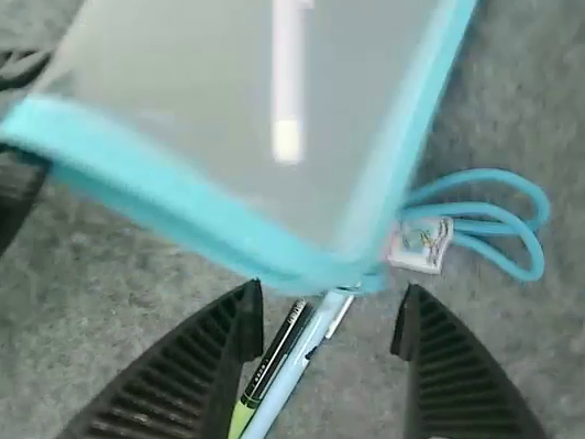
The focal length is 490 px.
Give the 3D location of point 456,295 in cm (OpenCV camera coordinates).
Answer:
(8.7, 4.0, 26.0)

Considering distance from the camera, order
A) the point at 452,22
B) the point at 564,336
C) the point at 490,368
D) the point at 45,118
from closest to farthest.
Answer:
the point at 490,368
the point at 45,118
the point at 452,22
the point at 564,336

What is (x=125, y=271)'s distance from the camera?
0.829 feet

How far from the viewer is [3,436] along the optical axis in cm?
26.6

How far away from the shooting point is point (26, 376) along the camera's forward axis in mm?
261

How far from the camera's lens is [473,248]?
0.255m

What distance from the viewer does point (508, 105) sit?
0.245 metres

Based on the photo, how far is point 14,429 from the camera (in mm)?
265

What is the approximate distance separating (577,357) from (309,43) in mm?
217

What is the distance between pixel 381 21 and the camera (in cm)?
23.0

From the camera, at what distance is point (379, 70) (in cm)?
22.8

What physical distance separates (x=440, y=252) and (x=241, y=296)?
0.159 metres

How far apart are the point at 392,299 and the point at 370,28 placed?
0.135m

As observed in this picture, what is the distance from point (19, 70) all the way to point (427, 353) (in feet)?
0.473

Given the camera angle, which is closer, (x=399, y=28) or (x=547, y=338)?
(x=399, y=28)

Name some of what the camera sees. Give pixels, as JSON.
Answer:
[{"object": "pouch", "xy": [232, 78]}]

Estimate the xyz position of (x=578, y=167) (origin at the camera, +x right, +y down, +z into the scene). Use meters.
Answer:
(0.146, -0.026, 0.250)

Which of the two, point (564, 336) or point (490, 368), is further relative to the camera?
point (564, 336)
